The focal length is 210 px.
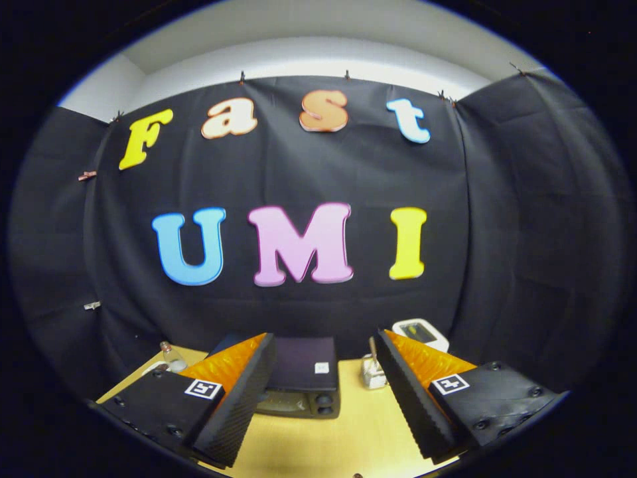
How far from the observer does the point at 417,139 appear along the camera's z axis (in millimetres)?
740

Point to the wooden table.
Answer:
[353, 431]

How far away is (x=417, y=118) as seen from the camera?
728 millimetres

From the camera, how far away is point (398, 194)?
76.1 cm

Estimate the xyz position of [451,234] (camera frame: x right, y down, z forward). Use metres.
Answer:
(0.573, -0.027, 0.796)

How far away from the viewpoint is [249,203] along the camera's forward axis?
73.1 centimetres

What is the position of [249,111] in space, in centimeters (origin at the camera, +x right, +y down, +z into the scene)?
(-28.0, -58.3, 67.4)

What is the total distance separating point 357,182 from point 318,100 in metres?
0.437

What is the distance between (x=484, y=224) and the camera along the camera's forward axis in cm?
73.8

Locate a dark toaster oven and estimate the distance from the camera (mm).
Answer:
[304, 378], 393 mm

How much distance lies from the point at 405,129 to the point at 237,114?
0.693 metres

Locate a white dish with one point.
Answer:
[154, 365]

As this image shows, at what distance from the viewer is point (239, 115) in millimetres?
675

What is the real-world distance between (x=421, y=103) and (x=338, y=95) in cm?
41.5

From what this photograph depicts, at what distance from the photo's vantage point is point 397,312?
804 millimetres

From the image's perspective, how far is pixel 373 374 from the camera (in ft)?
1.595

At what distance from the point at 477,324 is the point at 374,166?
989 millimetres
